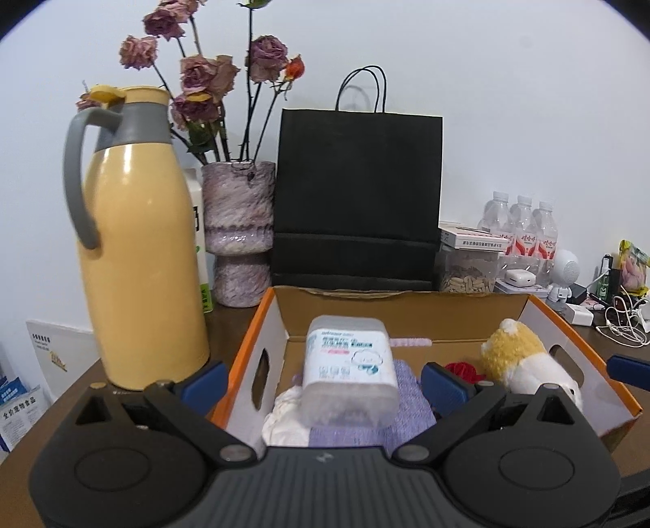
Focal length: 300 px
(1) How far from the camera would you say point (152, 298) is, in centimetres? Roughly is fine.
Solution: 25
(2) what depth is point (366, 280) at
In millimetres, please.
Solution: 468
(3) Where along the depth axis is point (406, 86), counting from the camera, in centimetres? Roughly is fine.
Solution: 45
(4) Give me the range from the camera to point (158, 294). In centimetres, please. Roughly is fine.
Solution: 26
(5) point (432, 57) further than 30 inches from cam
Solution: no
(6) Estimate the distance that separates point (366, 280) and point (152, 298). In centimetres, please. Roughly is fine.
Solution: 32
